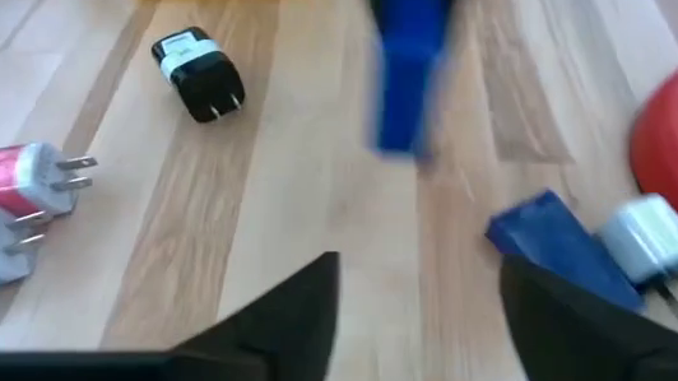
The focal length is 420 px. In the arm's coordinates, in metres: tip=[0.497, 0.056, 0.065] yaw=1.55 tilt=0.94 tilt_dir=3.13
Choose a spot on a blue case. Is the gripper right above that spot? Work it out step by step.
Blue case: at (537, 231)
Going straight down, the gripper lands at: (410, 344)
Gap right in the picture ≈ 0.055 m
Gap up in the picture ≈ 0.044 m
Picture right, in the arm's axes = (cos(yaw), sin(yaw)) = (cos(1.55), sin(1.55)) = (0.021, 1.000)
Picture up, in the arm's axes = (-sin(yaw), cos(yaw)) = (-1.000, 0.021)
Move = gap right × picture right + gap up × picture up = 0.055 × (0.021, 1.000) + 0.044 × (-1.000, 0.021) = (-0.043, 0.056) m
New position = tip + move = (0.497, 0.056) + (-0.043, 0.056) = (0.454, 0.112) m
Length of the move = √((-0.043)² + 0.056²) = 0.071 m
Lined up (within 0.02 m)? 0.071 ≥ 0.02, so no
